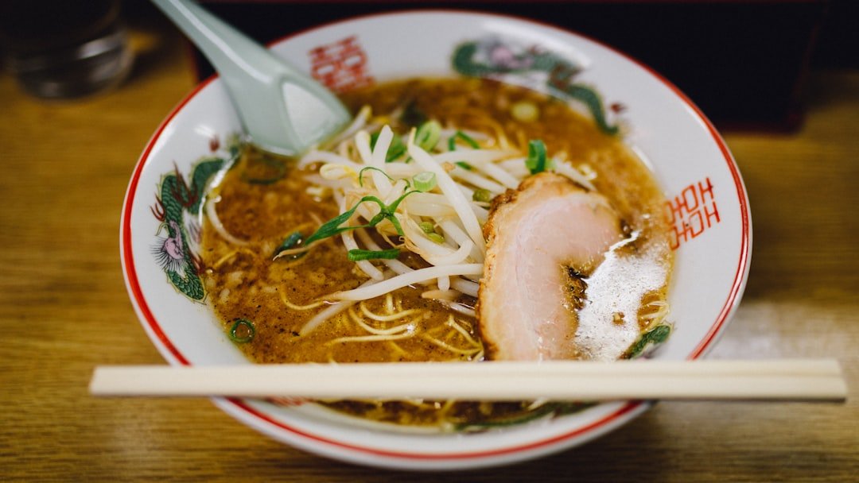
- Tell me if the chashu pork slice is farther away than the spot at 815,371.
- yes
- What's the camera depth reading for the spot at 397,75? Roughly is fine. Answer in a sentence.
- The image puts the spot at 397,75 at a depth of 38 centimeters.
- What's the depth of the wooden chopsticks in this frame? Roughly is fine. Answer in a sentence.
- The range from the camera to the wooden chopsticks is 23 centimeters.
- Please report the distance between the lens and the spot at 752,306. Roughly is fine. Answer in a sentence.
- The distance from the camera to the spot at 752,306 is 32 centimeters.
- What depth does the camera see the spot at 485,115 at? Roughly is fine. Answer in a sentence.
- The spot at 485,115 appears at a camera distance of 37 centimeters.
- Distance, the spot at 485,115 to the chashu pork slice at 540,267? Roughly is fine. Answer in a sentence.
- The spot at 485,115 and the chashu pork slice at 540,267 are 11 centimeters apart.
